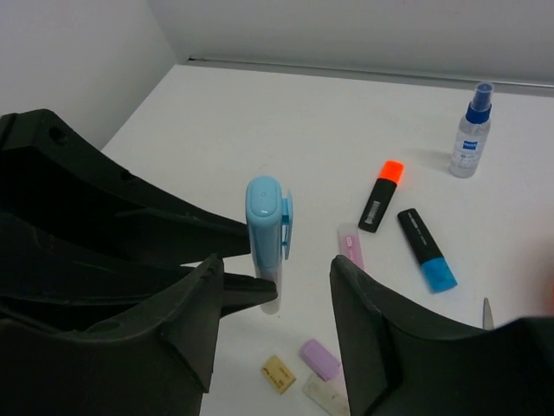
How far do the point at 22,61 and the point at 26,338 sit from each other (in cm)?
75.2

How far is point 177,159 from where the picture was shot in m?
0.584

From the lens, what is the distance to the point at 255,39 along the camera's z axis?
0.705 metres

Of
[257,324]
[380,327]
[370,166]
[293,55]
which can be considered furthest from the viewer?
[293,55]

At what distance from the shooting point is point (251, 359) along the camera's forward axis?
374 millimetres

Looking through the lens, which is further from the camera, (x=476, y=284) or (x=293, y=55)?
(x=293, y=55)

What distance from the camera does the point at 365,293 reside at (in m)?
0.098

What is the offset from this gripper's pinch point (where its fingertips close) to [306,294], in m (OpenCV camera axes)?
(0.032, 0.075, 0.251)

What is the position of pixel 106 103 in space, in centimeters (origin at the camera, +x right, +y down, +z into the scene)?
(-38.4, -23.4, 74.0)

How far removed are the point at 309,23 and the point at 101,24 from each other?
0.425 metres

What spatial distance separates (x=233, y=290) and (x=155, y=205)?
0.171ft

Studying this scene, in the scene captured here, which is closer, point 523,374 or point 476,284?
point 523,374

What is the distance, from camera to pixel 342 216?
0.445m

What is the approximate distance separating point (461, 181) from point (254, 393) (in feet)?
1.154

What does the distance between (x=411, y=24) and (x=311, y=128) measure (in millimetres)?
233

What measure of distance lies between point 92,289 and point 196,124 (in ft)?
1.801

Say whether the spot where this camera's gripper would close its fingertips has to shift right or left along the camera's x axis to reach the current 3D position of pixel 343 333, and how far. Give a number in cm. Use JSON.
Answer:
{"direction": "right", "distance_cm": 2.0}

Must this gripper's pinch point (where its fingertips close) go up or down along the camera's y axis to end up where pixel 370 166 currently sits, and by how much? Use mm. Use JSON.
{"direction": "up", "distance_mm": 84}

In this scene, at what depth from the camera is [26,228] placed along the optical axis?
0.103 meters

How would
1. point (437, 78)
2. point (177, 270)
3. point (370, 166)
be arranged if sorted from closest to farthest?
point (177, 270) → point (370, 166) → point (437, 78)

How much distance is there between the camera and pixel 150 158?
60.4cm

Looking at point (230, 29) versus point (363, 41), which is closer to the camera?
point (363, 41)

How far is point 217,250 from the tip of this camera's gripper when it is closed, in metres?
0.051

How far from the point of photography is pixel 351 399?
0.092 metres

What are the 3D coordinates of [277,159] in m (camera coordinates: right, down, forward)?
(-0.006, -0.078, 0.527)

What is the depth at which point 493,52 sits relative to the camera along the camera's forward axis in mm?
519

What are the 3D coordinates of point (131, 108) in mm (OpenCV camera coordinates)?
(-354, -239, 797)
